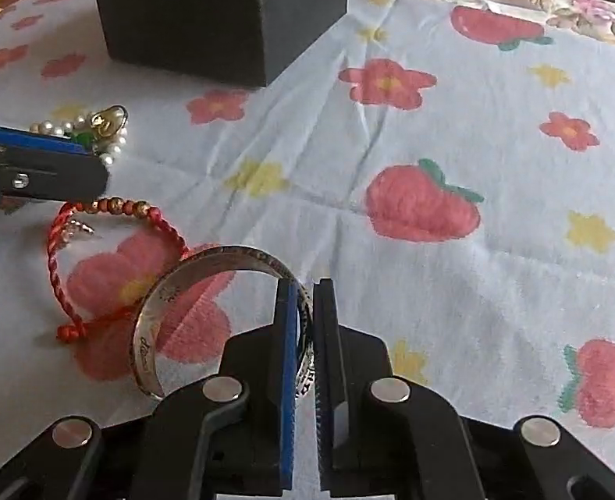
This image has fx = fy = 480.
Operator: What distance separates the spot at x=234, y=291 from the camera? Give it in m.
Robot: Approx. 0.169 m.
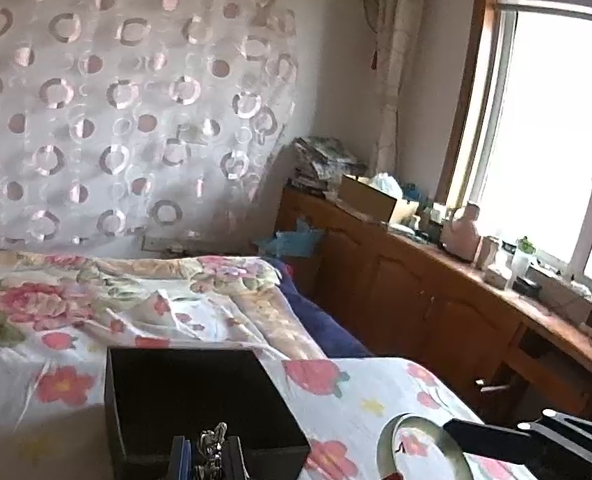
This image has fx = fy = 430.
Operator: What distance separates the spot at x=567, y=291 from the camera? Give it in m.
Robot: Approx. 1.452 m.
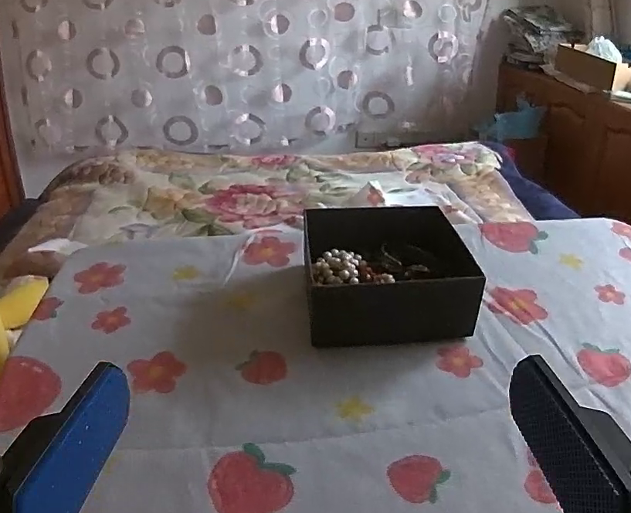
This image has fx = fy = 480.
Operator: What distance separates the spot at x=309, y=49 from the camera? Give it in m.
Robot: Approx. 1.974 m.
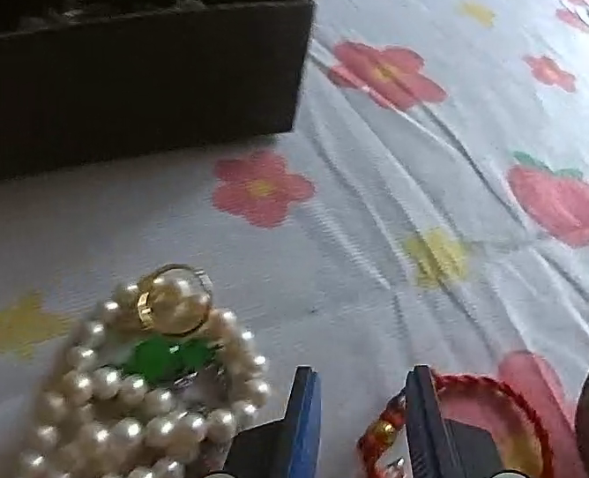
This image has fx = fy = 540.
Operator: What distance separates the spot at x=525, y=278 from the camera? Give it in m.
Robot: Approx. 0.176 m.
